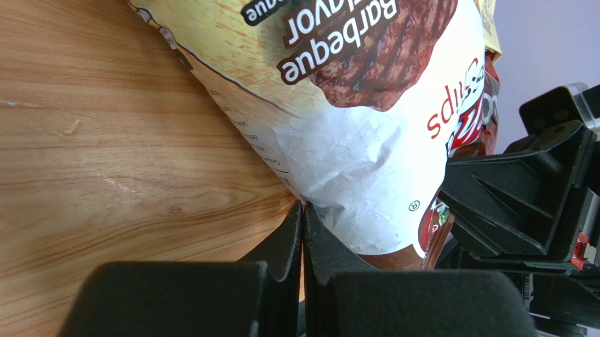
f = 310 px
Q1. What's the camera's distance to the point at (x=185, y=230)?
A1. 5.2 inches

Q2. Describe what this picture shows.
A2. An upside-down bag of barbeque flavor chips is near a black gripper, with a wood-grain surface beside it and other colorful items partly hidden behind it.

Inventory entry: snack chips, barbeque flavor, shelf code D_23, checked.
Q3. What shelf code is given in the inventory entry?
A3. D_23

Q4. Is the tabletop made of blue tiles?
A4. No, it has a brown wood-grain surface.

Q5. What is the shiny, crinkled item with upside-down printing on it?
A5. A bag of barbeque flavor chips.

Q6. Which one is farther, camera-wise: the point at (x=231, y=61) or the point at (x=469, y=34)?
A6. the point at (x=469, y=34)

